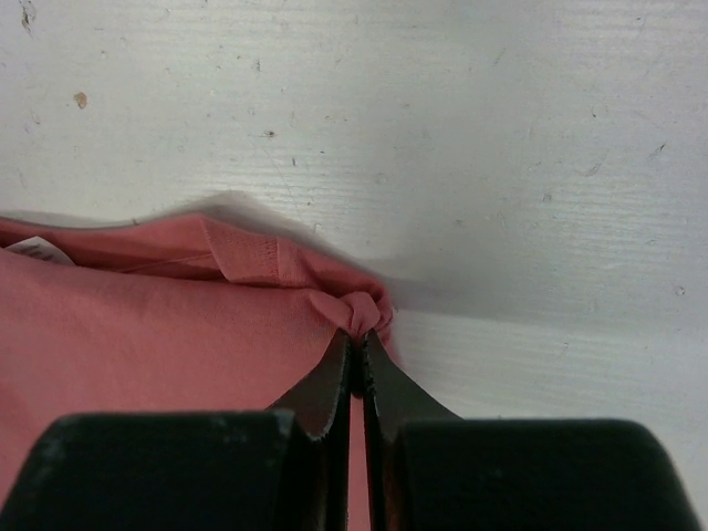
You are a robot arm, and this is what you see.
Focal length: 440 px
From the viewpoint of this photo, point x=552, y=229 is 5 inches away.
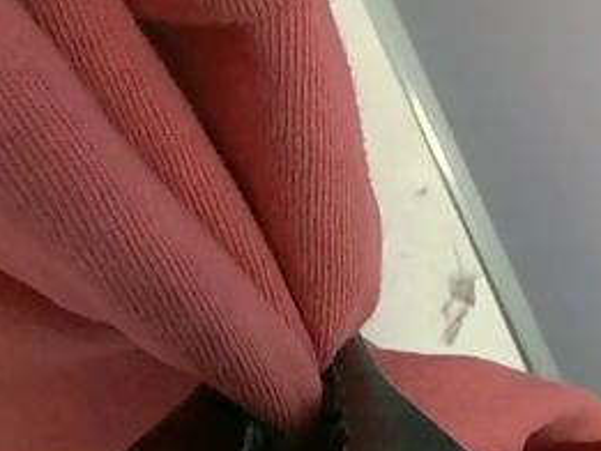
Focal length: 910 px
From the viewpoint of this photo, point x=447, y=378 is 6 inches away.
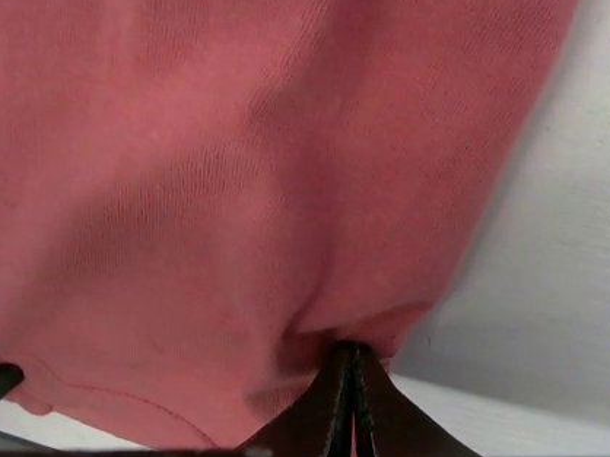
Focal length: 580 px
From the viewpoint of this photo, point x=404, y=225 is 5 inches away.
